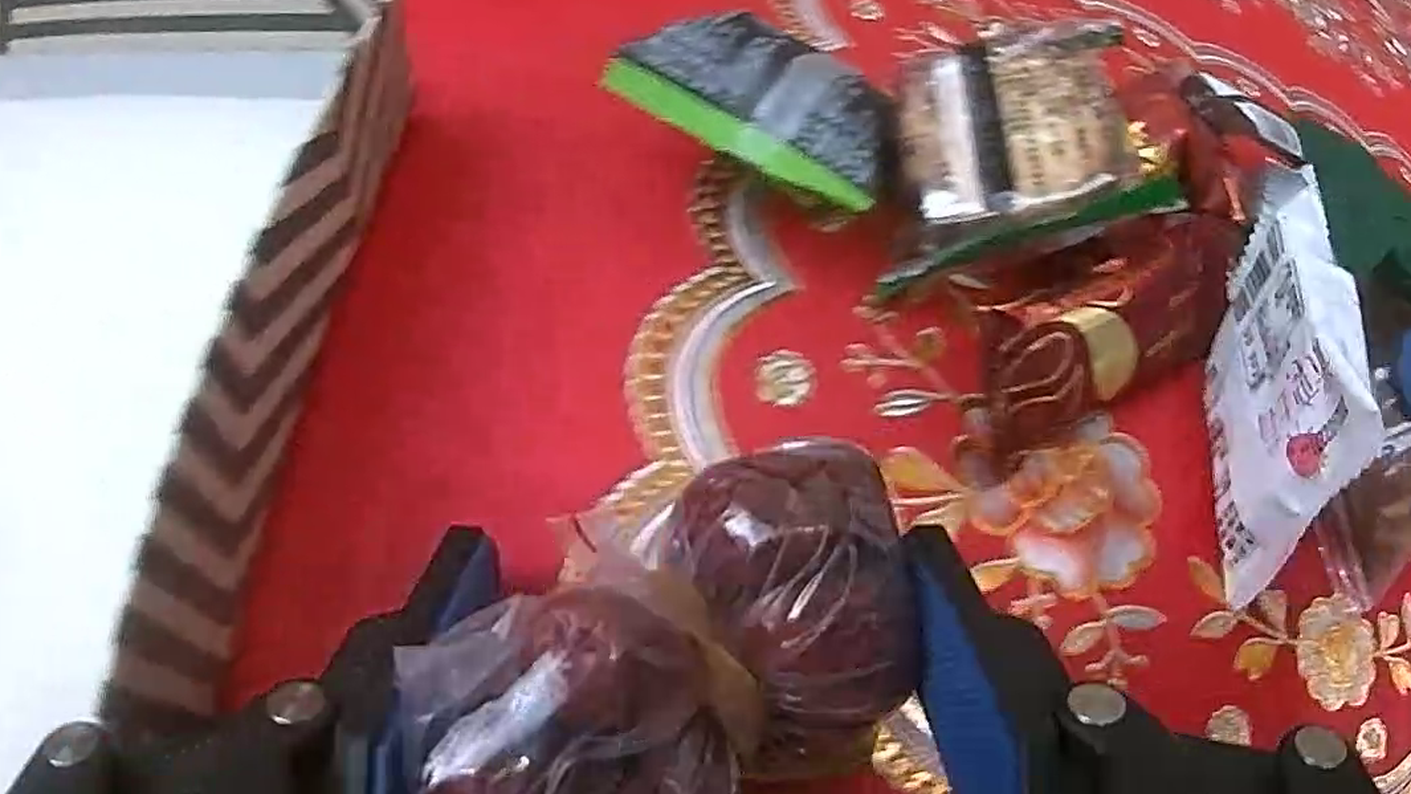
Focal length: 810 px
<question>Pick the black-and-green packet at column 758, row 108 as your reference: is the white sachet at column 1285, row 400 to the left or to the right in the frame?</question>
<answer>Right</answer>
<question>Toward the silver packet at column 1020, row 135: must the black-and-green packet at column 758, row 108 shift left or right in the frame?</question>
<answer>Right</answer>
<question>is the silver packet at column 1020, row 135 down or up from the white sachet at column 1285, row 400 in the photo? one word answer</question>
<answer>Up</answer>
<question>To reach the black-and-green packet at column 758, row 108, does the dark red packet at column 1075, row 346 need to go left or right, judging by the image?</question>
<answer>Left</answer>
<question>Compared to the black-and-green packet at column 758, row 108, is the dark red packet at column 1075, row 346 down or up on screen?</question>
<answer>Down</answer>
